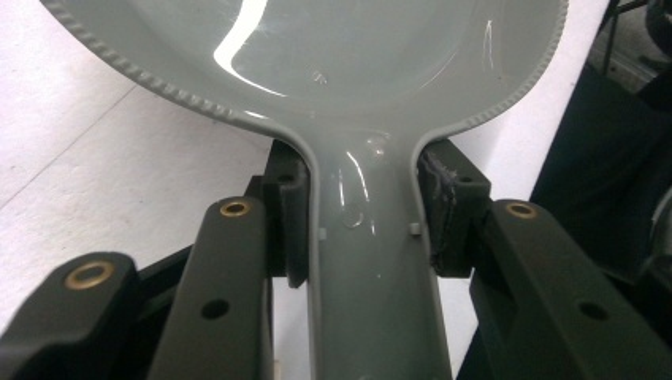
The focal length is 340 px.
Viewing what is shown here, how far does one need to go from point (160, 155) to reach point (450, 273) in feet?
0.44

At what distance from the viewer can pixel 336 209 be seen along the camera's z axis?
0.304ft

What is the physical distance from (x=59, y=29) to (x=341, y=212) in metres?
0.18

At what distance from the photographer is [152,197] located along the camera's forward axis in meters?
0.15

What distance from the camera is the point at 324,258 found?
0.09 meters

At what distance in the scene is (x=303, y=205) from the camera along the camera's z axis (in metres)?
0.08

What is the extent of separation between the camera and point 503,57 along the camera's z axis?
0.419 ft

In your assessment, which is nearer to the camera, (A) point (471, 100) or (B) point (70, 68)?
(A) point (471, 100)

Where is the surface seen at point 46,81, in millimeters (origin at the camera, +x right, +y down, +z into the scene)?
(-135, -51, 160)

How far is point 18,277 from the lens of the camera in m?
0.13

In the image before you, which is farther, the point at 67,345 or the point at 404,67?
the point at 404,67

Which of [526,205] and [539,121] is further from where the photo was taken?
[539,121]

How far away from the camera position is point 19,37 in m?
0.17

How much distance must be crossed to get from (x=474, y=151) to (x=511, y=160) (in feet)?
0.07

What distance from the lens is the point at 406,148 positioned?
99mm

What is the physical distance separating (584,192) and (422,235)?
0.30 metres

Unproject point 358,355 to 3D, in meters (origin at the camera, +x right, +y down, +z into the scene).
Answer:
(0.006, 0.039, 0.080)
